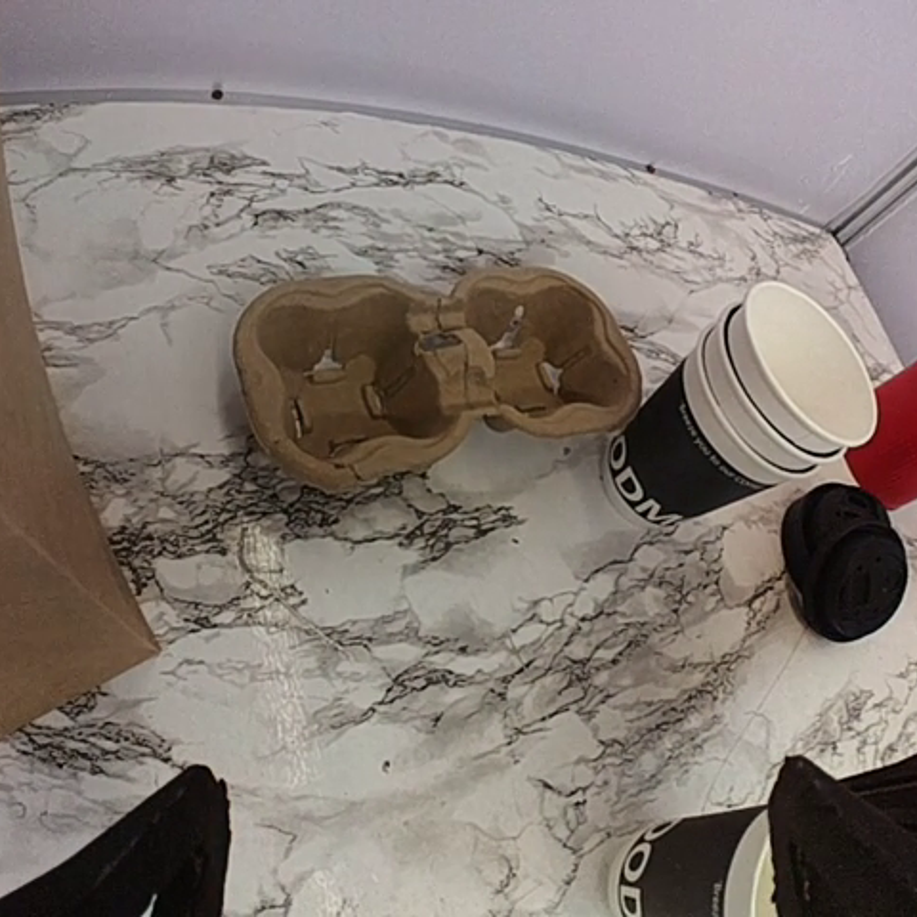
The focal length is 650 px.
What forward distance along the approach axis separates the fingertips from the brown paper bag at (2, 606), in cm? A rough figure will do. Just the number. 2
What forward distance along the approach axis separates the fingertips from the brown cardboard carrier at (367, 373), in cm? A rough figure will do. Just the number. 26
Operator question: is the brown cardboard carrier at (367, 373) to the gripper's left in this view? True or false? True
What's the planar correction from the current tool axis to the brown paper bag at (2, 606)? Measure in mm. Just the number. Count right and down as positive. (-99, -20)
